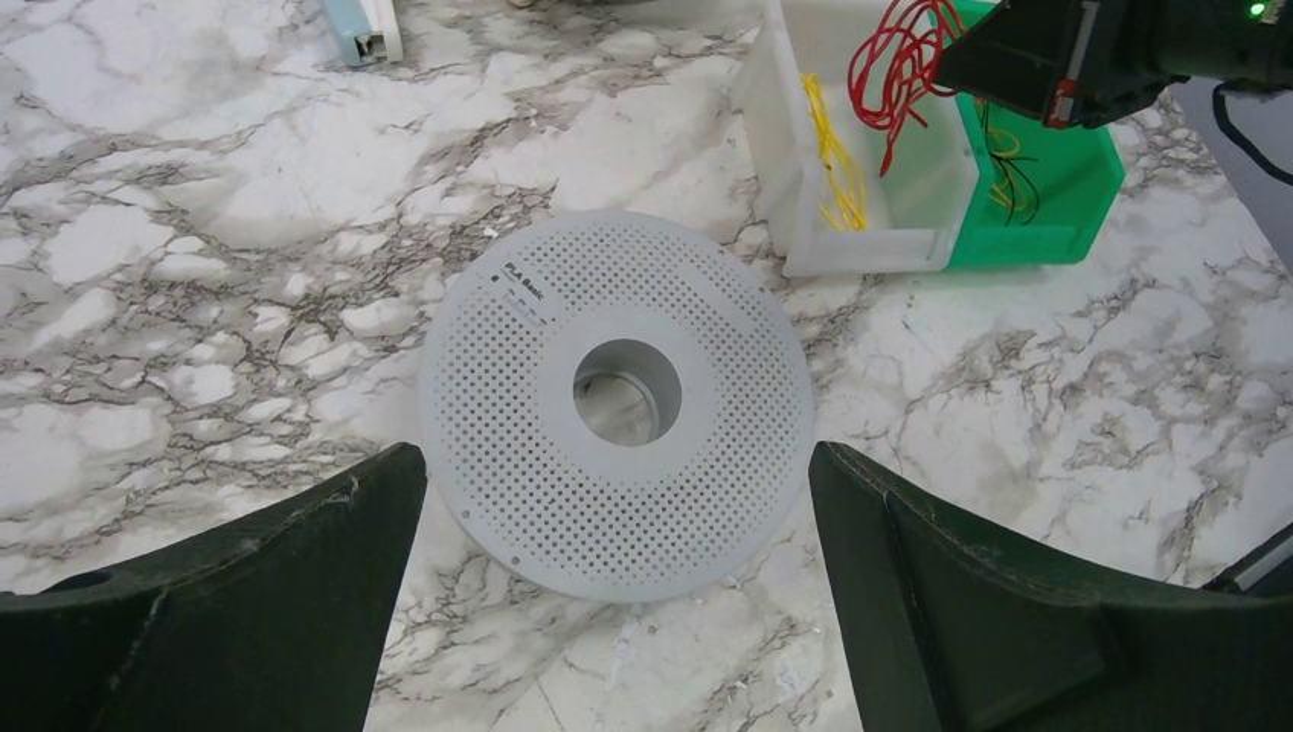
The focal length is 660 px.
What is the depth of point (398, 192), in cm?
39.7
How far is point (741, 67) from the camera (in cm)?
46.8
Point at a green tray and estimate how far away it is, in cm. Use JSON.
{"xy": [1075, 174], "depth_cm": 46.7}
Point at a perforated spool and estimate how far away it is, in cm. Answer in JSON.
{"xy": [621, 525], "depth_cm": 30.6}
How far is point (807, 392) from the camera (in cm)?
35.0
